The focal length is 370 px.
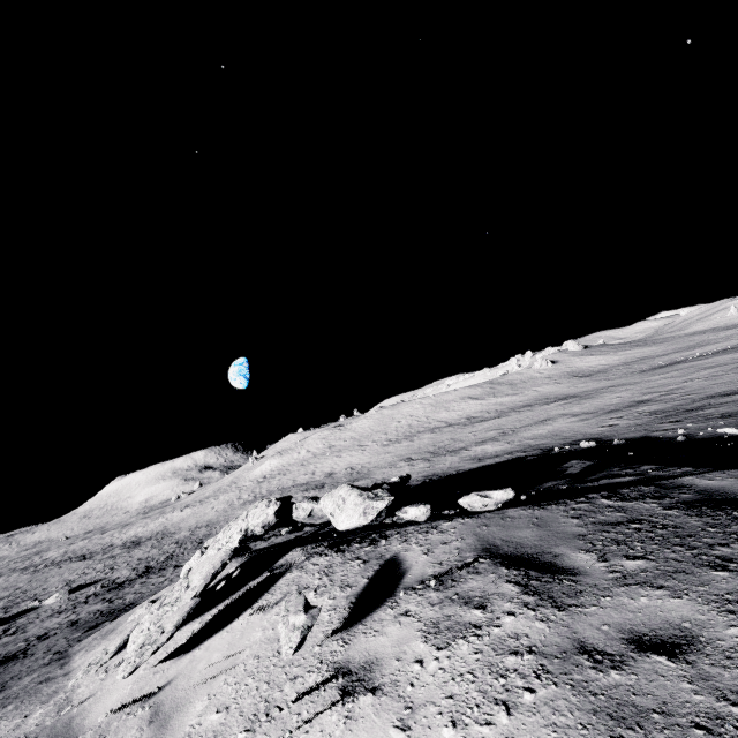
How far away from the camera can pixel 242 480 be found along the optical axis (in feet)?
254

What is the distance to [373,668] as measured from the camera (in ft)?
10.3

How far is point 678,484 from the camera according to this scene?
4.93 metres

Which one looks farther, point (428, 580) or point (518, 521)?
point (518, 521)

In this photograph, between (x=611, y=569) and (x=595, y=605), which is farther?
(x=611, y=569)

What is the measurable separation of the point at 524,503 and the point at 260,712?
4.39 meters

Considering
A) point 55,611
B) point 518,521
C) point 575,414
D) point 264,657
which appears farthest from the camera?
point 575,414

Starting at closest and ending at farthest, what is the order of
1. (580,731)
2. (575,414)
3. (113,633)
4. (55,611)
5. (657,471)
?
(580,731)
(657,471)
(113,633)
(55,611)
(575,414)

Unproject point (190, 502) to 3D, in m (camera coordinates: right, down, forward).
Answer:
(-38.50, 28.78, 79.75)

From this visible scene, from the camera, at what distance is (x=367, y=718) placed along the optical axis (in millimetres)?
2680

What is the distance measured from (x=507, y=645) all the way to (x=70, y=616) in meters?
24.7

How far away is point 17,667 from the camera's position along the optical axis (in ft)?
31.2

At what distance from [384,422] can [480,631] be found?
7337 centimetres

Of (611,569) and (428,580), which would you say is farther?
(428,580)

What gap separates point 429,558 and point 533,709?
2.35 m

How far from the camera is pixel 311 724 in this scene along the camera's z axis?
2.85 metres

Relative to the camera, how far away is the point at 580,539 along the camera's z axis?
3971 mm

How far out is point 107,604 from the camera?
18.0 meters

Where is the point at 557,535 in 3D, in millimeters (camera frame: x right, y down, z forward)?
(2124, 1877, 4156)

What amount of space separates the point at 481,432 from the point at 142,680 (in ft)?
143

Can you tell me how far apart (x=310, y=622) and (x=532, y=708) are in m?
2.01

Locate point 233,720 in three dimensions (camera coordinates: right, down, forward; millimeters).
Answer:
(-1208, 3132, 3291)

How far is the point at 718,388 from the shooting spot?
2984 cm
